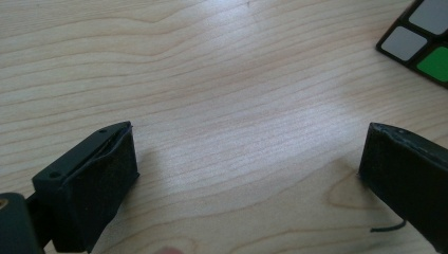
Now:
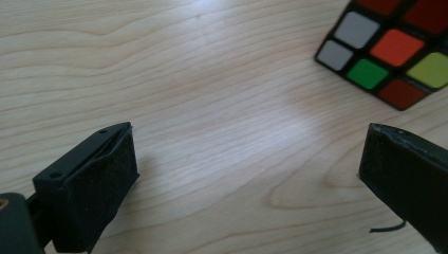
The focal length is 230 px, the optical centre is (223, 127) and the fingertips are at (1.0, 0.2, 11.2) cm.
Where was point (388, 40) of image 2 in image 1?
out of view
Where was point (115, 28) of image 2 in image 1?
[166, 15]
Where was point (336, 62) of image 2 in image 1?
[404, 52]
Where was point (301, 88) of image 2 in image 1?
[362, 79]
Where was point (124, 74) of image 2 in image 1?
[175, 61]
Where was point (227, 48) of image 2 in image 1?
[280, 36]
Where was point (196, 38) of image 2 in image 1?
[247, 25]
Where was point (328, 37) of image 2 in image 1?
[397, 23]
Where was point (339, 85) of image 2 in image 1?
[406, 77]
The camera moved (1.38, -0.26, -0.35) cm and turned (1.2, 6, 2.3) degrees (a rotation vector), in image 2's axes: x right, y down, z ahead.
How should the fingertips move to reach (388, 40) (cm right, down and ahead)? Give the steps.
Match in image 1: out of view, so can't triangulate
Depth by eye ≈ 10.1 cm
Right of the camera = (x - centre x) × depth / focal length = (388 - 223) × 10.1 / 230 = 7.2 cm
Down from the camera = (y - centre y) × depth / focal length = (40 - 127) × 10.1 / 230 = -3.8 cm
Offset = (right, down, depth) - fingertips = (7.2, -3.8, 10.1) - (1.0, 0.2, 11.2) = (6.2, -4.0, -1.1) cm
Between the fingers? no
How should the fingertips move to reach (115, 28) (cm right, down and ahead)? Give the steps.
Match in image 1: (166, 15)
Lens distortion: small
Corrected for the turn = (166, 15) rotated by (-1.2, -6, -2.3) degrees = (136, 20)
Parallax in x = 136 - 115 = 21 px
Pixels from centre = 136 - 223 = -87 px
Depth = (focal length × move right - pixels from centre × move ahead) / parallax = (230 × 1.38 - (-87) × (-0.35)) / 21 = (317.4 - 30.45) / 21 = 286.95 / 21 = 13.7 cm
Right of the camera = (x - centre x) × depth / focal length = (115 - 223) × 13.7 / 230 = -6.4 cm
Down from the camera = (y - centre y) × depth / focal length = (28 - 127) × 13.7 / 230 = -5.9 cm
Offset = (right, down, depth) - fingertips = (-6.4, -5.9, 13.7) - (1.0, 0.2, 11.2) = (-7.4, -6.1, 2.5) cm
Between the fingers? no
